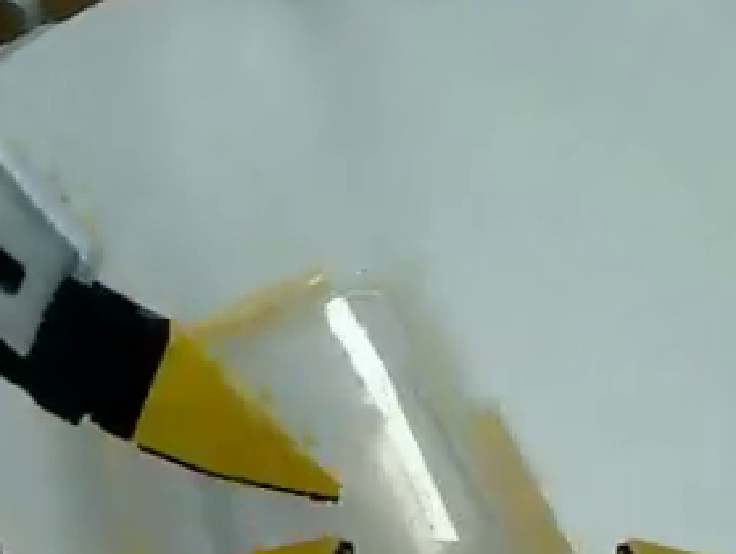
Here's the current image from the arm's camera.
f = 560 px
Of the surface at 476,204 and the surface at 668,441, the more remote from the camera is the surface at 476,204.
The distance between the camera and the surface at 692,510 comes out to 17.6 centimeters.
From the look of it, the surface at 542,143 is 27.6 centimeters from the camera.
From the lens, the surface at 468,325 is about 23.1 centimeters away.
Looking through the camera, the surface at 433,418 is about 21.3 centimeters away.
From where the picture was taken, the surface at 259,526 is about 20.1 centimeters away.
